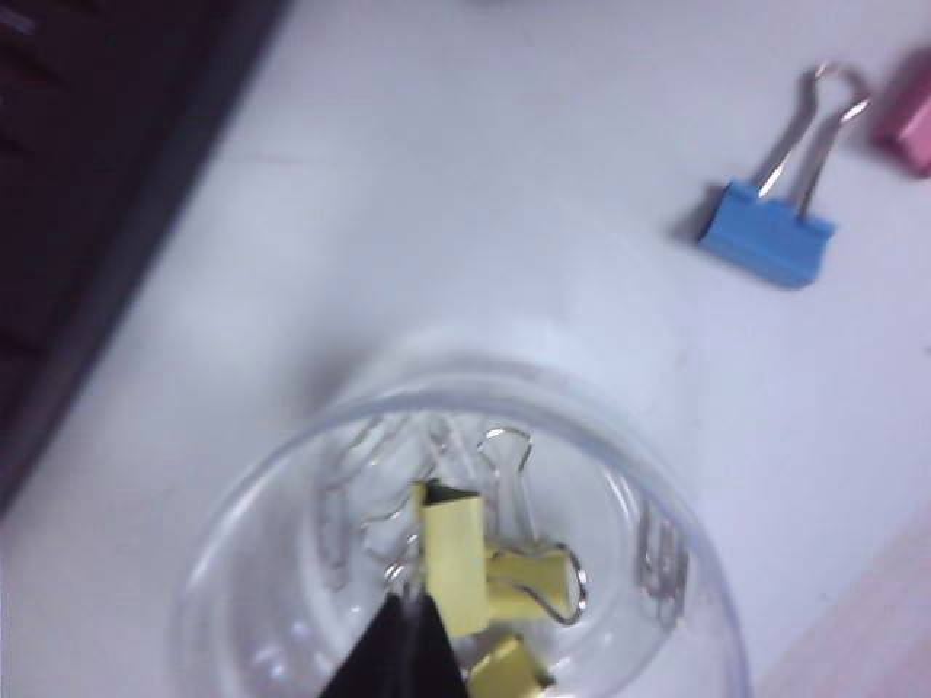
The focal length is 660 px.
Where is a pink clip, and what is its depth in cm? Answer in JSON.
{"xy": [904, 131], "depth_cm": 13.9}
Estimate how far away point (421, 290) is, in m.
0.169
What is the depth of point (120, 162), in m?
0.157
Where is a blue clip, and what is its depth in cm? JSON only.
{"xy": [771, 236], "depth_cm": 14.7}
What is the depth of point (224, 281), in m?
0.177
